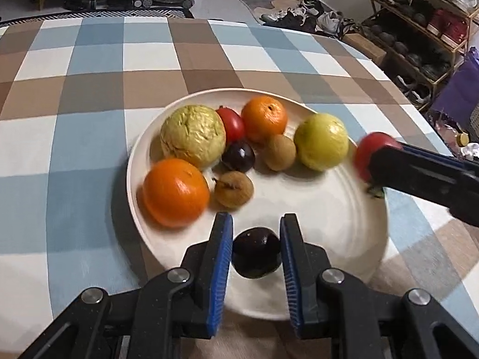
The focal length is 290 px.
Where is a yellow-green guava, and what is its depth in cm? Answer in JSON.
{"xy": [321, 143], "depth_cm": 29.4}
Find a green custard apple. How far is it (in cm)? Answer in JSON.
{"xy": [193, 134], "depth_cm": 24.3}
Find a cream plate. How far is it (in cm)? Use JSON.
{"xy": [333, 223], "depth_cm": 28.4}
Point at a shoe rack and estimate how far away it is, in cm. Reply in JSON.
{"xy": [435, 10], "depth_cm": 159.6}
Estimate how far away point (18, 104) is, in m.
0.260
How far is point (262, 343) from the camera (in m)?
0.189
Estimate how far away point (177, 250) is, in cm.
20.9
